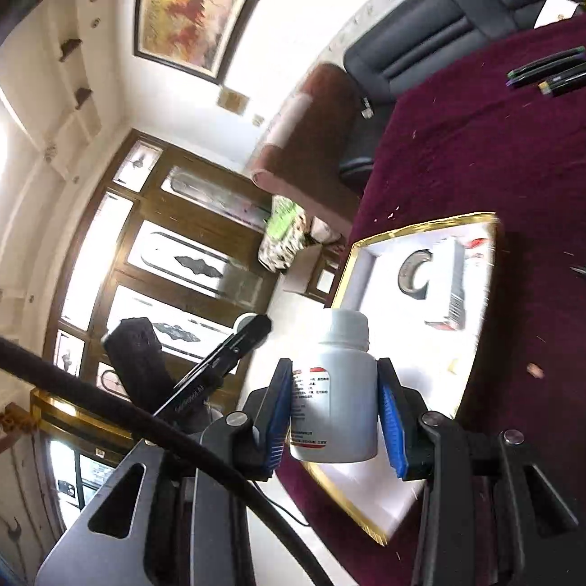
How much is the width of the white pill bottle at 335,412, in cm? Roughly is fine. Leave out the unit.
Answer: 3
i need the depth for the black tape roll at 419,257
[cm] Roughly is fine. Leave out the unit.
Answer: 29
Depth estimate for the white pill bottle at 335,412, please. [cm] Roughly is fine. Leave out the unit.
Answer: 9
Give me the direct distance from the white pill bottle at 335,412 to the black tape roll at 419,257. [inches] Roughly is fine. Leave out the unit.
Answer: 9
